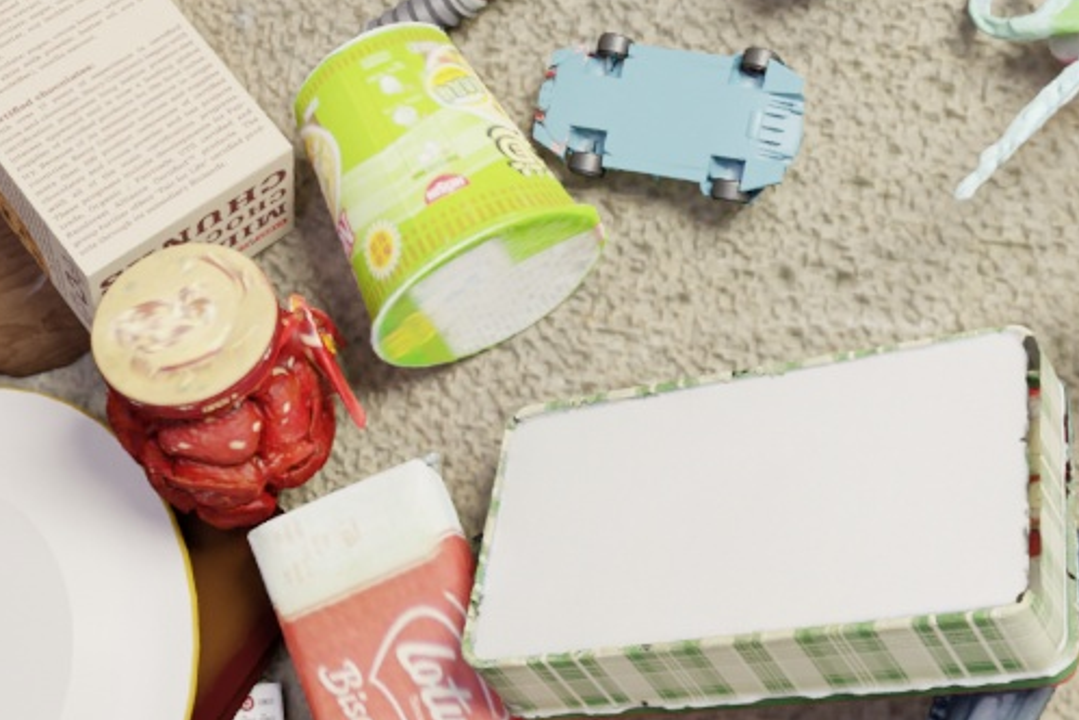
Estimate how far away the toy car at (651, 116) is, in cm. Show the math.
Endpoints: (537, 92), (804, 133)
Physical span ≈ 10.5 cm
Span in the image = sqrt((804 - 537)^2 + (133 - 92)^2) = 270 px
Focal length ≈ 1990 px
Distance from the camera = focal length * physical span / span in the image = 1990 * 10.5 / 270 = 77.4 cm
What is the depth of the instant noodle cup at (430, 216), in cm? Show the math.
Endpoints: (389, 25), (504, 342)
Physical span ≈ 13.0 cm
Span in the image = sqrt((504 - 389)^2 + (342 - 25)^2) = 337 px
Distance from the camera = focal length * physical span / span in the image = 1990 * 13.0 / 337 = 76.8 cm
